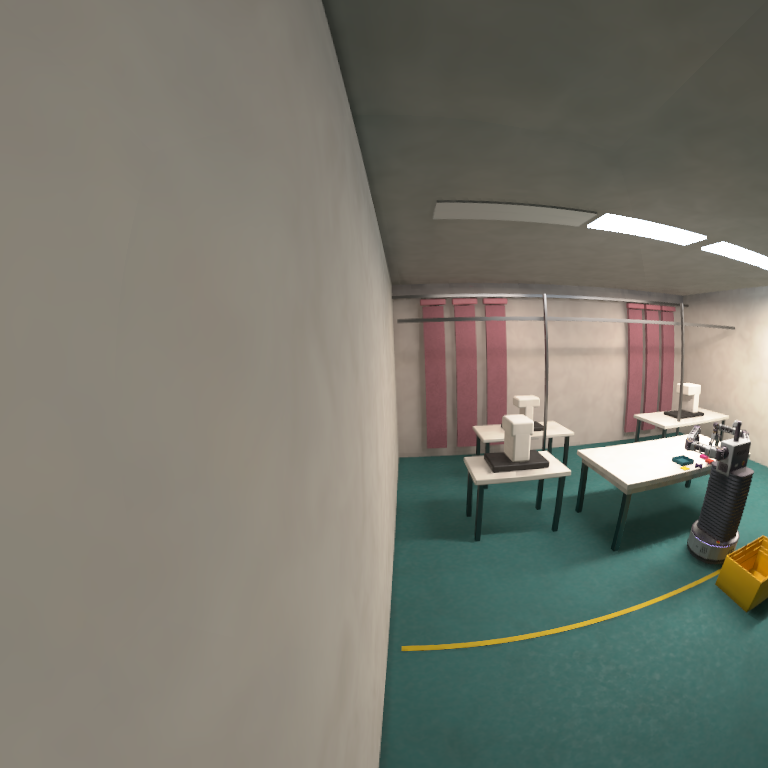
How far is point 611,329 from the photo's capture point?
5689 mm

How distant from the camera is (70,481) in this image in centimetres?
11.5

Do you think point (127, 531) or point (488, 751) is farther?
point (488, 751)

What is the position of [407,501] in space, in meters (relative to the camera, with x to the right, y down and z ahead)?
(0.315, 1.577, 4.408)

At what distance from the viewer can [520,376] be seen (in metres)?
5.921

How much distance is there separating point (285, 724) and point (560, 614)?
8.823ft

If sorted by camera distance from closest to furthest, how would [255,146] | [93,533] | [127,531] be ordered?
[93,533]
[127,531]
[255,146]

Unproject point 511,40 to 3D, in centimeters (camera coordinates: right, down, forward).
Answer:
(41.4, -111.5, 65.2)

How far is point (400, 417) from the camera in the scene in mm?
6138

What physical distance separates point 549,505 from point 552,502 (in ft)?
0.333

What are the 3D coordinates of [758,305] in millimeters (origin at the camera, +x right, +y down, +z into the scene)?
(6603, -1384, 3290)

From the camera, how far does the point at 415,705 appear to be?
4.659ft

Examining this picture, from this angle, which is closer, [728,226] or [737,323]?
[728,226]

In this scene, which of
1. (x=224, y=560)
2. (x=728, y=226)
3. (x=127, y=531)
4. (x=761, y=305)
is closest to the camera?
(x=127, y=531)

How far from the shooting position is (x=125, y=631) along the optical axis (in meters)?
0.122

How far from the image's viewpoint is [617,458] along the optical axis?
3121mm

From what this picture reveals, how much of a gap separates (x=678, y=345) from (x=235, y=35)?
861.8 centimetres

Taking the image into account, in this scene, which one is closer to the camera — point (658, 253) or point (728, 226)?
point (728, 226)

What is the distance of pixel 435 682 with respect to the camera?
5.237ft

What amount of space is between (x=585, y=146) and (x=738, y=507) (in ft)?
10.792

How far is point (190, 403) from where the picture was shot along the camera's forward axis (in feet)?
0.775

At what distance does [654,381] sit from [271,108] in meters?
7.833

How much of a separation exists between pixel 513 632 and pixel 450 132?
317.4 cm
